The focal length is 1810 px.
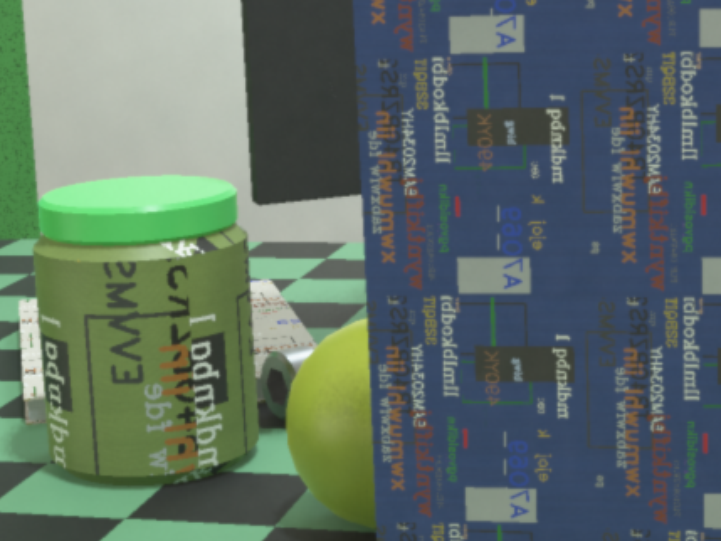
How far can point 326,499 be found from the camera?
2.092 ft

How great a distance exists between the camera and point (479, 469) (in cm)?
51.5

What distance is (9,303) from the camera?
1.051m

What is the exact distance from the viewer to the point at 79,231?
0.696 meters

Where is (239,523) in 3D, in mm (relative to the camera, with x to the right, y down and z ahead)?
(-45, 93, 668)

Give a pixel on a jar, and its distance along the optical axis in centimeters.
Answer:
(145, 330), 69.6 centimeters

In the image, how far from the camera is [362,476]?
24.41 inches

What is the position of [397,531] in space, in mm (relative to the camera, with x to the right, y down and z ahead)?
(11, 76, 525)

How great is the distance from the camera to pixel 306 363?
2.117 feet

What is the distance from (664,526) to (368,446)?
0.137m

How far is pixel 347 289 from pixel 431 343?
53.7 cm

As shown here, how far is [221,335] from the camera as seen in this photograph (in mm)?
712

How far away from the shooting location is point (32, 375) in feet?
2.761
